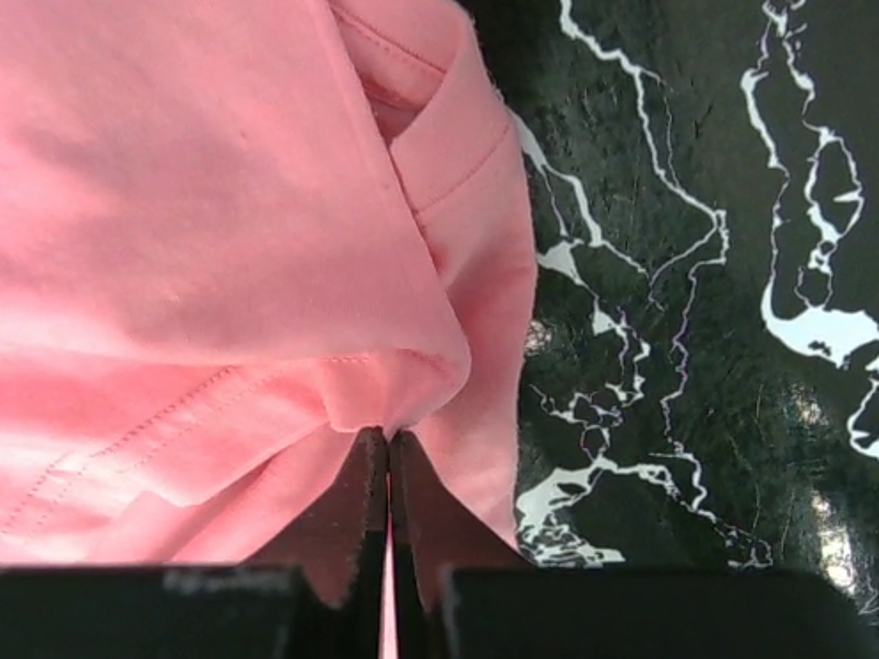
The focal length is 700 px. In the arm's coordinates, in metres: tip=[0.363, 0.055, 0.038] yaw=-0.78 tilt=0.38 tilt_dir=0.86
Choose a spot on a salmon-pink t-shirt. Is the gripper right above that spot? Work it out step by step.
Salmon-pink t-shirt: at (174, 199)
Spot straight below the gripper: (390, 422)
Offset right in the image ~ -0.043 m
Offset up in the image ~ 0.050 m
Image right, in the arm's axes = (cos(yaw), sin(yaw)) = (cos(-0.78), sin(-0.78)) = (0.711, -0.703)
Image up, in the arm's axes = (-sin(yaw), cos(yaw)) = (0.703, 0.711)
Move = offset right * image right + offset up * image up = -0.043 * (0.711, -0.703) + 0.050 * (0.703, 0.711) = (0.005, 0.066) m
Goal = tip + move = (0.363, 0.055) + (0.005, 0.066) = (0.368, 0.121) m
Length of the move = sqrt(0.005**2 + 0.066**2) = 0.066 m
Lined up (within 0.02 m)? 0.066 >= 0.02, so no
